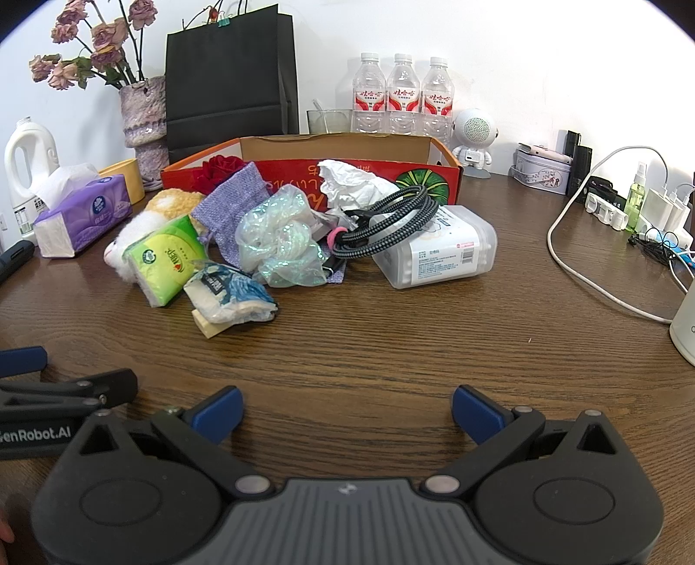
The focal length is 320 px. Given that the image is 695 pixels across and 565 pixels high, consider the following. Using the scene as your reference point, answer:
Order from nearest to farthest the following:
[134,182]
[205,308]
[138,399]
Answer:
[138,399] → [205,308] → [134,182]

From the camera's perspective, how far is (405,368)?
0.179m

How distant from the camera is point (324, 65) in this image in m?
0.504

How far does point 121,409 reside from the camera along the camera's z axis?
0.135 m

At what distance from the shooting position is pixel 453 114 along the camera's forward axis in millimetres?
527

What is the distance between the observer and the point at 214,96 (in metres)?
0.467

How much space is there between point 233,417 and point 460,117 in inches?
23.88

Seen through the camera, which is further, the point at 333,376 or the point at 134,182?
the point at 134,182

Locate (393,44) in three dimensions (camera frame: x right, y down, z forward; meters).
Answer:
(0.083, -0.520, 0.462)

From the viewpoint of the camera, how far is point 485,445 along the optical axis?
0.068m

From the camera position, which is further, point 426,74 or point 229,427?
point 426,74

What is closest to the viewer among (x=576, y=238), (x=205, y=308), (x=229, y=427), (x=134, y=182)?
(x=229, y=427)

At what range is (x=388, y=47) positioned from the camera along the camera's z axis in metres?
0.466

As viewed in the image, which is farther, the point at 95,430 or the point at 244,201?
the point at 244,201

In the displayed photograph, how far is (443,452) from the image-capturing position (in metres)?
0.136

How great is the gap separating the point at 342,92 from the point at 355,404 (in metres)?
0.617

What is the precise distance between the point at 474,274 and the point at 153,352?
0.794 ft

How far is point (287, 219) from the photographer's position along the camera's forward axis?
0.732 ft

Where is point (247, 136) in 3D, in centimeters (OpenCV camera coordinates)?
(-19.3, -32.8, 51.4)

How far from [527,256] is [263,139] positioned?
442mm

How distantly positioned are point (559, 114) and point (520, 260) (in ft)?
1.637

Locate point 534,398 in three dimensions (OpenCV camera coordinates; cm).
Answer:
(10.4, 4.8, 15.7)

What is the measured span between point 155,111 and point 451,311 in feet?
2.297
